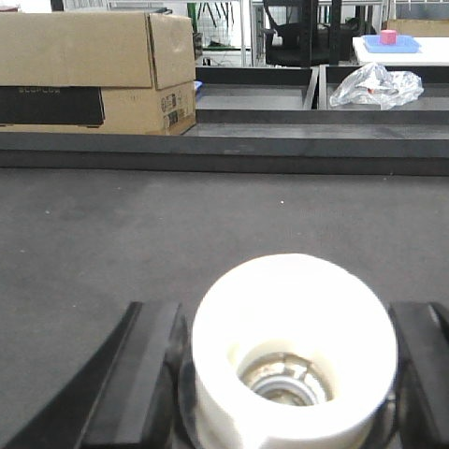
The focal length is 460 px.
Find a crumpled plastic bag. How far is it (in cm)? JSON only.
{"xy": [377, 84], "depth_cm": 150.3}
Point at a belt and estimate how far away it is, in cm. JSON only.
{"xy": [126, 235], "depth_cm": 72.8}
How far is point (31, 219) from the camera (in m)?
0.773
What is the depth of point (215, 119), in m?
1.161
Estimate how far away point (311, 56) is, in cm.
176.3
